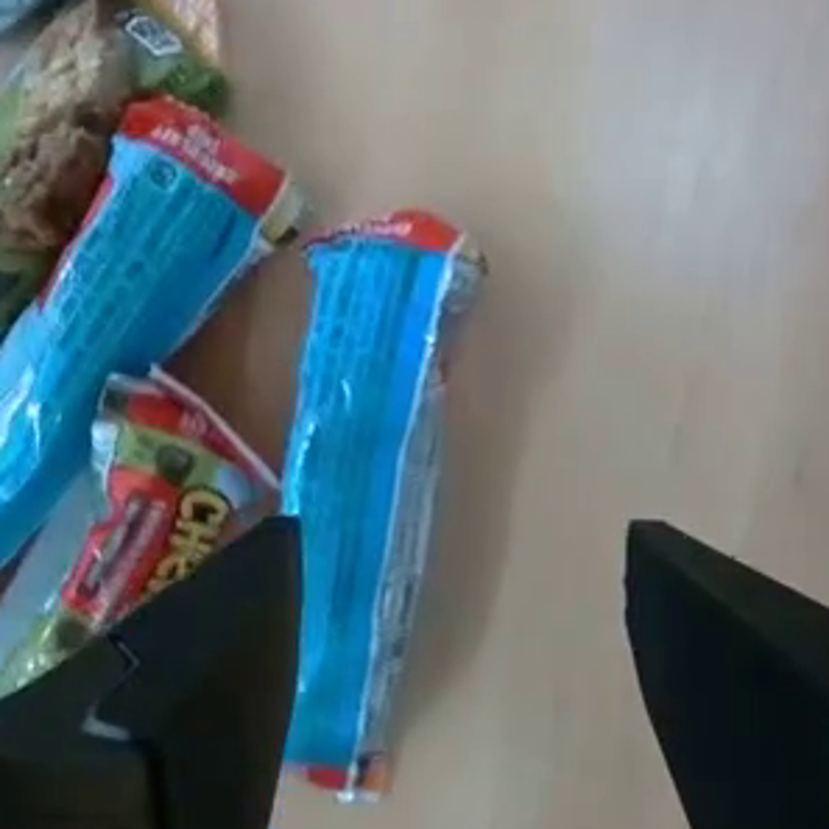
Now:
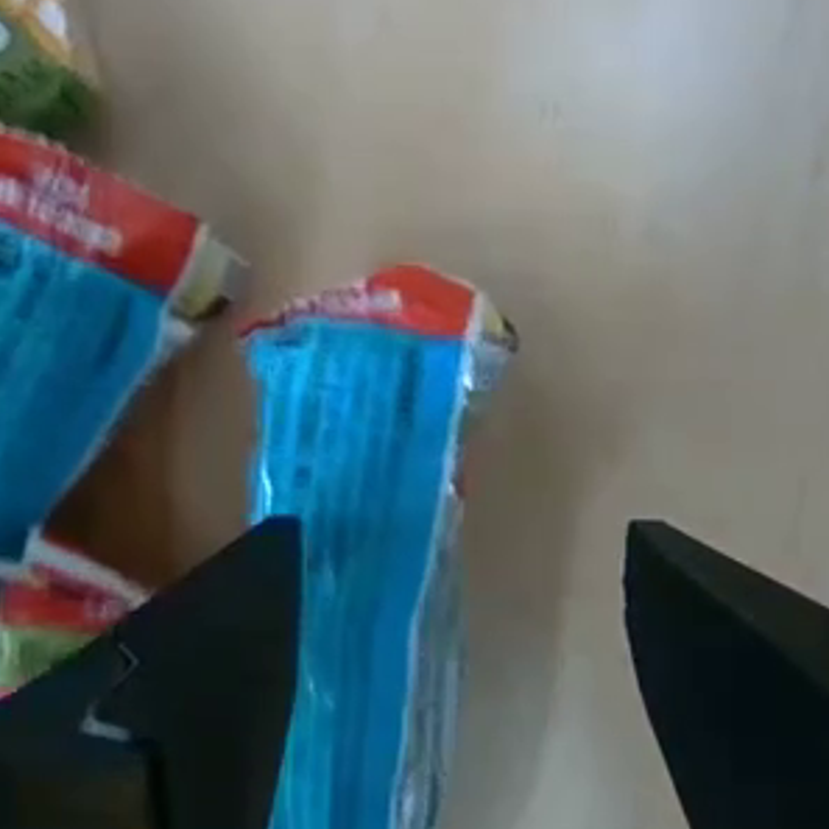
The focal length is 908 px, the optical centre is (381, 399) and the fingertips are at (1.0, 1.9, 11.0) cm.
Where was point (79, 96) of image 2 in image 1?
[220, 86]
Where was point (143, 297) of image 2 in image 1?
[245, 216]
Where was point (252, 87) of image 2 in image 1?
[328, 91]
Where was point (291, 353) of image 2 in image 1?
[337, 255]
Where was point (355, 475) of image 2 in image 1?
[371, 331]
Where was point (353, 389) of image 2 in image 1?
[374, 276]
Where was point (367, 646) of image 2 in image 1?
[368, 461]
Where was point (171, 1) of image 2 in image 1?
[282, 35]
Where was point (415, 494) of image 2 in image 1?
[410, 346]
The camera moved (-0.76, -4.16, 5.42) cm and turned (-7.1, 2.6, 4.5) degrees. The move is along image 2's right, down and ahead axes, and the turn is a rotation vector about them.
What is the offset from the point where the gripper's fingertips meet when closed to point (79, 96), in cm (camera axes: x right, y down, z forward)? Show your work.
Same point in image 1: (220, 86)
Lens distortion: small
Corrected for the turn = (220, 86) rotated by (7.1, -2.6, -4.5) degrees = (137, -34)
Shift in y = -34 - 96 = -130 px
Pixels from centre = -34 - 399 = -433 px
Depth = (focal length * move down - pixels from centre * move ahead) / shift = (908 * (-4.16) - (-433) * 5.42) / (-130) = (-3777.28 - (-2346.86)) / (-130) = -1430.42 / (-130) = 11.0 cm
Right of the camera = (x - centre x) * depth / focal length = (79 - 381) * 11.0 / 908 = -3.7 cm
Down from the camera = (y - centre y) * depth / focal length = (96 - 399) * 11.0 / 908 = -3.7 cm
From the fingertips = (right, down, depth) - fingertips = (-3.7, -3.7, 11.0) - (1.0, 1.9, 11.0) = (-4.7, -5.6, 0.0) cm
Between the fingers? no
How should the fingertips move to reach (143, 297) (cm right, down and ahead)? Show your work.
Same point in image 1: (245, 216)
Lens distortion: small
Corrected for the turn = (245, 216) rotated by (7.1, -2.6, -4.5) degrees = (178, 107)
Shift in y = 107 - 297 = -190 px
Pixels from centre = 107 - 399 = -292 px
Depth = (focal length * move down - pixels from centre * move ahead) / shift = (908 * (-4.16) - (-292) * 5.42) / (-190) = (-3777.28 - (-1582.64)) / (-190) = -2194.64 / (-190) = 11.6 cm
Right of the camera = (x - centre x) * depth / focal length = (143 - 381) * 11.6 / 908 = -3.0 cm
Down from the camera = (y - centre y) * depth / focal length = (297 - 399) * 11.6 / 908 = -1.3 cm
From the fingertips = (right, down, depth) - fingertips = (-3.0, -1.3, 11.6) - (1.0, 1.9, 11.0) = (-4.0, -3.2, 0.6) cm
Between the fingers? no
